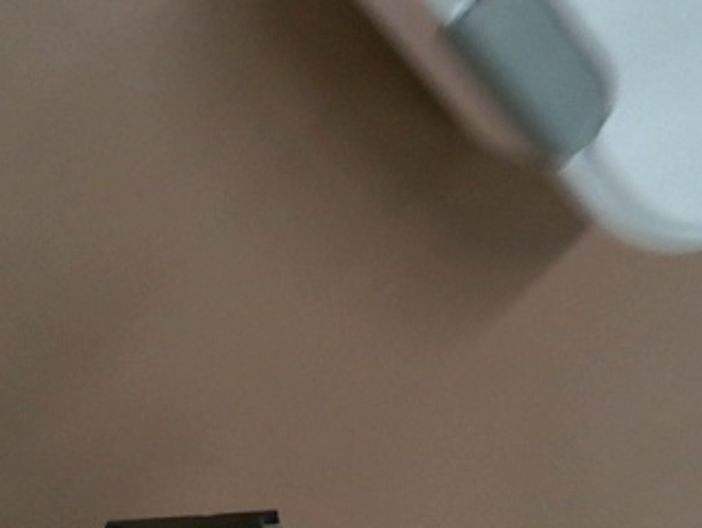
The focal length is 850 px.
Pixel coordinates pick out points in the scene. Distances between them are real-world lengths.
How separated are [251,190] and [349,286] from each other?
0.249 ft

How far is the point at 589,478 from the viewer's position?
0.543 meters

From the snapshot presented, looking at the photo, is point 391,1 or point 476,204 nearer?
point 391,1

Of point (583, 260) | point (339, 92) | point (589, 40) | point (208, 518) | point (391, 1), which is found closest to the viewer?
point (208, 518)

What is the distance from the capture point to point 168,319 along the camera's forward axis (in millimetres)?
425

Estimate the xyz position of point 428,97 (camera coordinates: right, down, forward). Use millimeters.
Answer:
(39, -86, 450)

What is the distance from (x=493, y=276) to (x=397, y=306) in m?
0.059

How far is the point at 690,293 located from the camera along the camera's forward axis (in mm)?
537

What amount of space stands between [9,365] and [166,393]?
81 mm

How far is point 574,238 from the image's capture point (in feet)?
1.640

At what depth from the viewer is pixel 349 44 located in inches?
16.88

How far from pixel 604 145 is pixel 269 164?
174 millimetres

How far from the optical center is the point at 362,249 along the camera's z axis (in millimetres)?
455

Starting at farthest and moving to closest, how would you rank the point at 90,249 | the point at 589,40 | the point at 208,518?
the point at 90,249 → the point at 589,40 → the point at 208,518

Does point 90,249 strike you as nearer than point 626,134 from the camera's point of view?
No

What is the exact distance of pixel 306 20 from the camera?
41.8cm

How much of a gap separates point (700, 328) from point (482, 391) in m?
0.149

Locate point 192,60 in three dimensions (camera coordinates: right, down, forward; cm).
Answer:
(-7.6, -9.7, 40.3)

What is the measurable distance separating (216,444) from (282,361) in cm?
5.7

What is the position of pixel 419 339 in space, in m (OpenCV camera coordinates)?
(0.037, 0.042, 0.479)

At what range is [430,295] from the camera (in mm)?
475

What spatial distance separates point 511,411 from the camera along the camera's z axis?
0.511 metres

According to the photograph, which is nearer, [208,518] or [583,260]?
[208,518]
